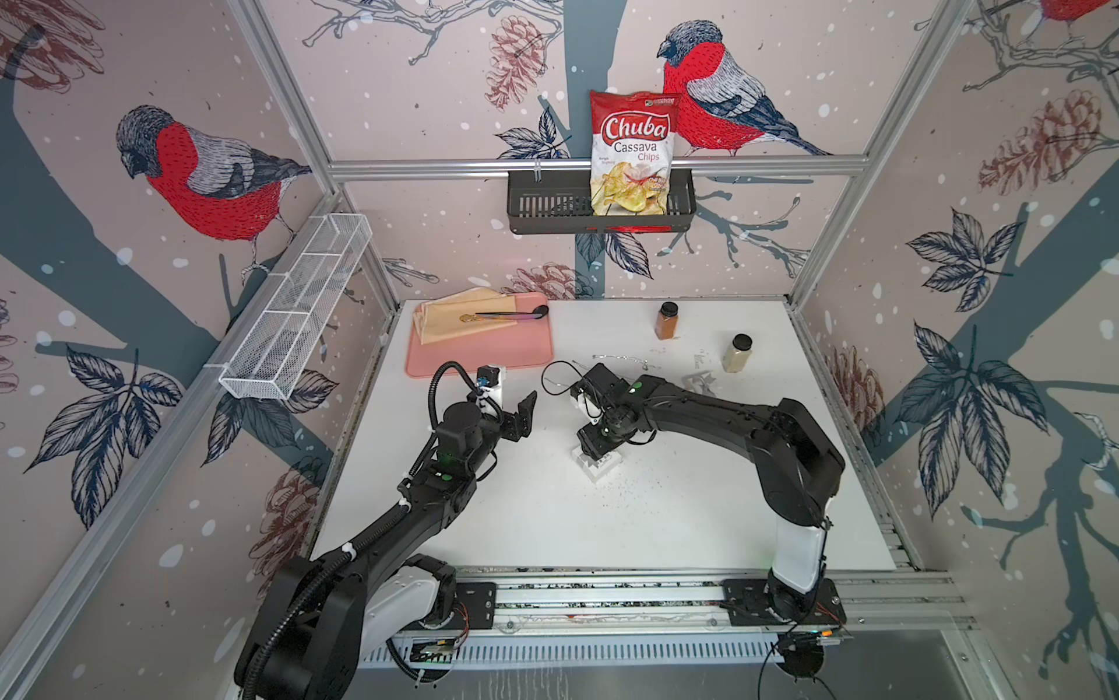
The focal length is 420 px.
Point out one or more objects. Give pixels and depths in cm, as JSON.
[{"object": "Chuba cassava chips bag", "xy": [633, 133], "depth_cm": 84.5}, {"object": "beige cloth", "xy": [437, 320], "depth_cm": 118.5}, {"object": "white mesh shelf", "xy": [295, 301], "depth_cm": 80.1}, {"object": "iridescent black spoon", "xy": [542, 311], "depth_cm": 118.7}, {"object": "pale spice jar", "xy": [735, 359], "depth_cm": 102.4}, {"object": "black wire basket", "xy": [541, 202], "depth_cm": 95.5}]
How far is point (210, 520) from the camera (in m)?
0.661
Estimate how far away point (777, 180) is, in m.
0.995
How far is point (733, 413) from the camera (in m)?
0.555
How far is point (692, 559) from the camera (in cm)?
80.0
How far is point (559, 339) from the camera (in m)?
1.138
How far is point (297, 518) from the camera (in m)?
0.855
